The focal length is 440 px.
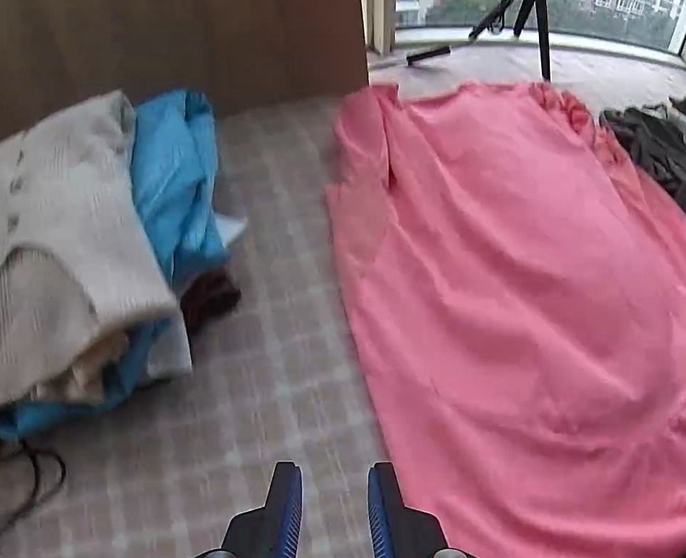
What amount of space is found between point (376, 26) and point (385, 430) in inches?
21.76

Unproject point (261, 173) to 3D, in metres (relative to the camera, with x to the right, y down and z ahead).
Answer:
(-0.067, -0.090, 0.361)

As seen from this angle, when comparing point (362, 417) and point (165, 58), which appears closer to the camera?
point (362, 417)

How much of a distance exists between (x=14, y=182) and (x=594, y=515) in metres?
0.40

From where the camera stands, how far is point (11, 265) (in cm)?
17.9

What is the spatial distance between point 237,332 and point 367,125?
0.24 m

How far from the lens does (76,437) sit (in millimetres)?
232

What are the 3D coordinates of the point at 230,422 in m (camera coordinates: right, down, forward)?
(-0.066, 0.082, 0.243)

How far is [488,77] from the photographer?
485mm

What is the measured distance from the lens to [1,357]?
0.17 metres

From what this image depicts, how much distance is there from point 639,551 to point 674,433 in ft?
0.30

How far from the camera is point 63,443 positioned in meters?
0.23

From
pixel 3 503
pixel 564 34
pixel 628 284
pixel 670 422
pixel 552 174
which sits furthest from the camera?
pixel 564 34

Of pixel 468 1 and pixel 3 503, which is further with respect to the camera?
pixel 468 1

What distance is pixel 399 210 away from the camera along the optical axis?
1.109ft

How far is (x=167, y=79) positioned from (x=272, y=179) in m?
0.24

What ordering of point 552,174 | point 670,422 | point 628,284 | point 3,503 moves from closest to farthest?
point 3,503 → point 670,422 → point 628,284 → point 552,174

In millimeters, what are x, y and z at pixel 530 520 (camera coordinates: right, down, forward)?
(110, 133, 210)

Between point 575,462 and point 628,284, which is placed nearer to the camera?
point 575,462

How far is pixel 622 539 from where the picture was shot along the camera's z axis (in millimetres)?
199

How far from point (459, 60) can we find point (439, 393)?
1.442 ft

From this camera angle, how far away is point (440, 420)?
24.3 cm

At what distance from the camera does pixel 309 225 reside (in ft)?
1.07
